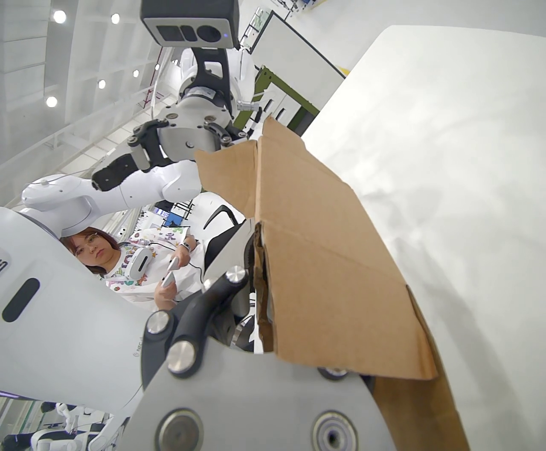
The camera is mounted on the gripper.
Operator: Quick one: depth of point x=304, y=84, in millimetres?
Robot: Close to 1244 millimetres.
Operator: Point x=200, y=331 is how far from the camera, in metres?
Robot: It's 0.064 metres away.
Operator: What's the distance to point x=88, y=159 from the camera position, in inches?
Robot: Looks like 178.9 inches.
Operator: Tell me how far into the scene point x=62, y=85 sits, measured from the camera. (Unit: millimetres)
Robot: About 3539 millimetres from the camera.
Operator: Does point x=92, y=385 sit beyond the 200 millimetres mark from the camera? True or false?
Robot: True
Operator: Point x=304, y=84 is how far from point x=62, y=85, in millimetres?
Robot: ~5073 millimetres
